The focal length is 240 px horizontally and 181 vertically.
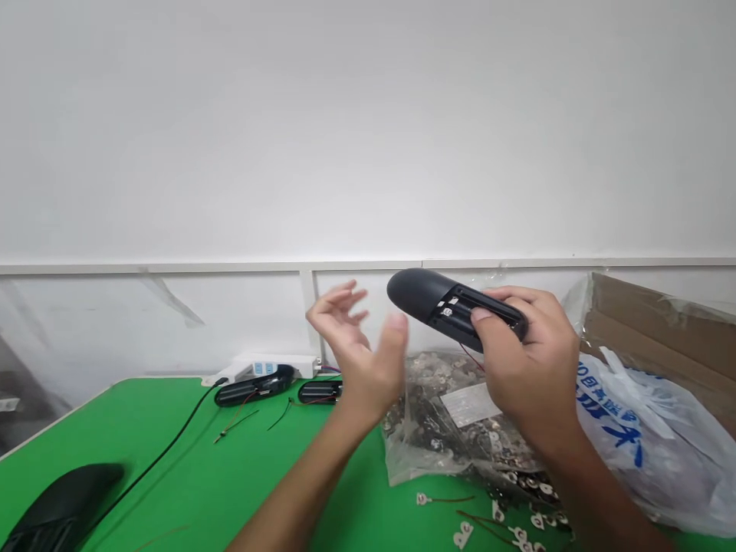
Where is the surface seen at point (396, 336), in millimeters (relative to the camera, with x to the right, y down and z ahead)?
(23, 62, 184)

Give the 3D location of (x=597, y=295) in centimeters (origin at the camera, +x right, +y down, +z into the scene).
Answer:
(48.4, 5.5, 47.4)

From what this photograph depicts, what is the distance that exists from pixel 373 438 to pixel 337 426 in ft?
0.801

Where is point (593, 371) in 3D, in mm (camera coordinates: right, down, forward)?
(354, 199, 353)

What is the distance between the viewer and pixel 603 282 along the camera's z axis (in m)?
0.443

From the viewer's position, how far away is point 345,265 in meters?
0.470

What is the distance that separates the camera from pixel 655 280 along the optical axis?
1.506 ft

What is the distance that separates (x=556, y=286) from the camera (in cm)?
50.1

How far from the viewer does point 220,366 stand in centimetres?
60.9

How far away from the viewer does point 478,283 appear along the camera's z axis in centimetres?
48.8

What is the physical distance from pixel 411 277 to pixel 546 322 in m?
0.115

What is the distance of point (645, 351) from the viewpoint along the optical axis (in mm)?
384

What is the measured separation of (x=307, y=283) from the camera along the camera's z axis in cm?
48.5

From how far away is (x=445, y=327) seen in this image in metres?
0.198

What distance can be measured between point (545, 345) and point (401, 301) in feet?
0.386

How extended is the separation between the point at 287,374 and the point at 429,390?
11.23 inches
